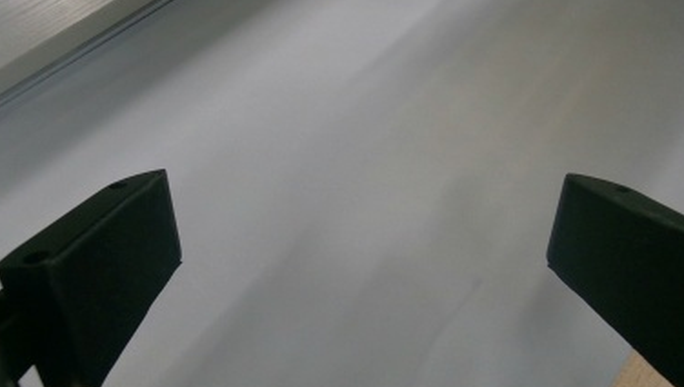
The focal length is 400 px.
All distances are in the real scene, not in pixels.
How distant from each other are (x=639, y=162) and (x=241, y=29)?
0.178 meters

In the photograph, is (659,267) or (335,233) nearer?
(659,267)

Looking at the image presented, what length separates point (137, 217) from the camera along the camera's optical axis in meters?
0.069

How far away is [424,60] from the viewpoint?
0.578 ft

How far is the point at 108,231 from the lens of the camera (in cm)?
6.2

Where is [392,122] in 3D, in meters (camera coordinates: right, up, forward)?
(0.020, 0.029, 0.160)

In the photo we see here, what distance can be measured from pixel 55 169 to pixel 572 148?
0.661 feet

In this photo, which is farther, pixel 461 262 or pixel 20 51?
pixel 20 51

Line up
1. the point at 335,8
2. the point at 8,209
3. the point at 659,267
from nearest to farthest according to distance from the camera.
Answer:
the point at 659,267 → the point at 8,209 → the point at 335,8

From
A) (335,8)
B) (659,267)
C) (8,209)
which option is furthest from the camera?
(335,8)

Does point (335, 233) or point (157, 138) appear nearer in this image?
point (335, 233)

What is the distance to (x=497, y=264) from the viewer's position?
0.131 metres

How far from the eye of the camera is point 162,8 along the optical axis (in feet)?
0.650

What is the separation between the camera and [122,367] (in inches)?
4.63

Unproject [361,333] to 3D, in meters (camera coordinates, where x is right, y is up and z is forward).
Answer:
(0.006, -0.043, 0.121)

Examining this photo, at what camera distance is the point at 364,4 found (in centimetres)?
19.6

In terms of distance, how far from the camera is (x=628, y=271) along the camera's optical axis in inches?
2.96

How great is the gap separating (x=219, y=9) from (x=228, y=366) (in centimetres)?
16.6

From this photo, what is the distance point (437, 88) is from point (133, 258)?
0.454 feet

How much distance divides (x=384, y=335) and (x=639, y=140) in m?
0.124

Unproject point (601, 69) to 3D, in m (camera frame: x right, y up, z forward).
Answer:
(0.112, 0.053, 0.171)

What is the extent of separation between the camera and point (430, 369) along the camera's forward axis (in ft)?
0.380

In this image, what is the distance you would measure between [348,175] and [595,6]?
0.151 m
